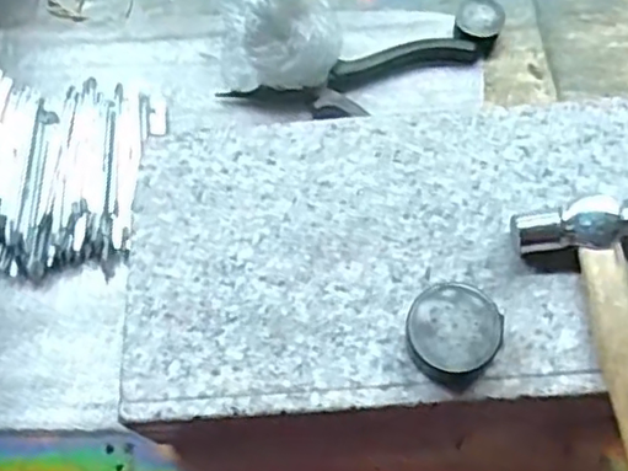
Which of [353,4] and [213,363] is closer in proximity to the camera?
[213,363]

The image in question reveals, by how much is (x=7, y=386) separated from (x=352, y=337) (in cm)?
20.4

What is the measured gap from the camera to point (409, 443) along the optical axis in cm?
37.9

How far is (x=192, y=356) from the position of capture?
1.059 feet

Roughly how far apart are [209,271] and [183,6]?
24.3 centimetres

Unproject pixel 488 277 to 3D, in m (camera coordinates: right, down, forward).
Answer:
(0.077, 0.018, 0.325)

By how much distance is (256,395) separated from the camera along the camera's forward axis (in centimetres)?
31.4

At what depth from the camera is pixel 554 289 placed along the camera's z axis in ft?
1.051

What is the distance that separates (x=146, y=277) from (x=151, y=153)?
6.5 centimetres

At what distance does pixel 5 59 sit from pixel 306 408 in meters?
0.330

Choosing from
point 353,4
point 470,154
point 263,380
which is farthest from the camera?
point 353,4

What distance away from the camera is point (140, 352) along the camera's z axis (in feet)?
1.065

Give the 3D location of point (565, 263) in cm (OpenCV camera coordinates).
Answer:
(11.1, 1.2, 32.2)

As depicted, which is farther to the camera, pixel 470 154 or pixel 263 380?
pixel 470 154

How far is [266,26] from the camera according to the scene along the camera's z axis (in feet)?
1.388

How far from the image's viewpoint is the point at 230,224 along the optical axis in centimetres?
34.5

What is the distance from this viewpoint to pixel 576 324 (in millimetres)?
313

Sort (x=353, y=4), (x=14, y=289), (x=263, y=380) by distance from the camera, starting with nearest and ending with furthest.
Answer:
1. (x=263, y=380)
2. (x=14, y=289)
3. (x=353, y=4)

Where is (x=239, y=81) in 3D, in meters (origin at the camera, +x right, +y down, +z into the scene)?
(-0.046, -0.094, 0.450)

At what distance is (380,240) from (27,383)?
21.2cm

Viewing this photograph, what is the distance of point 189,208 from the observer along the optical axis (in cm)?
35.0

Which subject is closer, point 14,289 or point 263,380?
point 263,380

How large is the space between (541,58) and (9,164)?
32.9 cm
